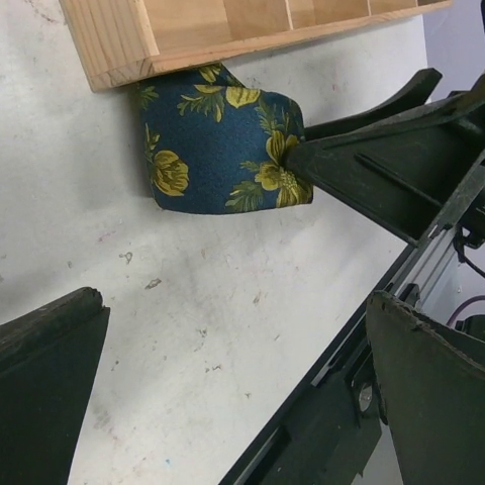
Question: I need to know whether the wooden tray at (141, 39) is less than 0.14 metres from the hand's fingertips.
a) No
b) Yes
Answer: b)

